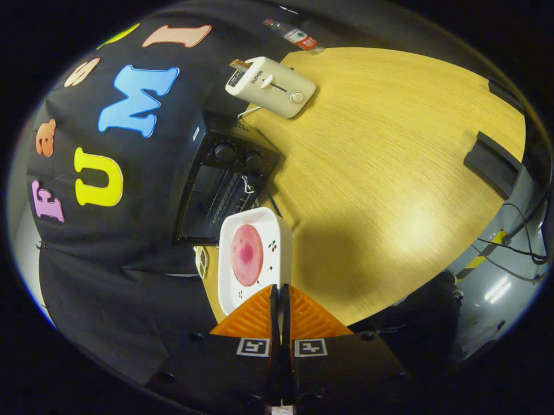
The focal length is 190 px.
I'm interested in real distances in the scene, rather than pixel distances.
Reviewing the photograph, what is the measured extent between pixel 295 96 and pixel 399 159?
10.33 inches

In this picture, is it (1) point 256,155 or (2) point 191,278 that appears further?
(2) point 191,278

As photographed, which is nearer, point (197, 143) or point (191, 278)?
point (197, 143)

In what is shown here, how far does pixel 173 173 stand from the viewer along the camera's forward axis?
0.714m

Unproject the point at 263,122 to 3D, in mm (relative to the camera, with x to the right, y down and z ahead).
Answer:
(-47, -319, 547)

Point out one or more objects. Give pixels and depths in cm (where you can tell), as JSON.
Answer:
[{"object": "black block", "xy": [493, 163]}, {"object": "pink round food", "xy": [247, 255]}, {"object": "bottle", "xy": [293, 35]}, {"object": "slice", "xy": [240, 64]}, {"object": "oven", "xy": [220, 181]}, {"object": "white toaster", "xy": [270, 87], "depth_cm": 29.6}]

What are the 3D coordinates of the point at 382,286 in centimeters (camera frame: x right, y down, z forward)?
(12.9, 11.2, 18.2)

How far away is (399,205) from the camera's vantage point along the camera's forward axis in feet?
0.639

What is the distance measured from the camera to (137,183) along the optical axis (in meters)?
0.649

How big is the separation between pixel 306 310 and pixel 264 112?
651 mm

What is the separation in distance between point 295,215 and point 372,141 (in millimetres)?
205

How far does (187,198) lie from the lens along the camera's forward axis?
0.348 meters

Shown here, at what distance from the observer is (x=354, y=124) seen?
0.279 m

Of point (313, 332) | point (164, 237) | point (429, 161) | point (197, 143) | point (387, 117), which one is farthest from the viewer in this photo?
point (164, 237)

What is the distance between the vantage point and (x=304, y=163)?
0.360 m

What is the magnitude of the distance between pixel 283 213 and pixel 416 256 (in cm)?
26.6

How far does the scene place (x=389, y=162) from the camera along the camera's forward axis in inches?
8.52

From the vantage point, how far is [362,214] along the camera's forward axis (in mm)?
236
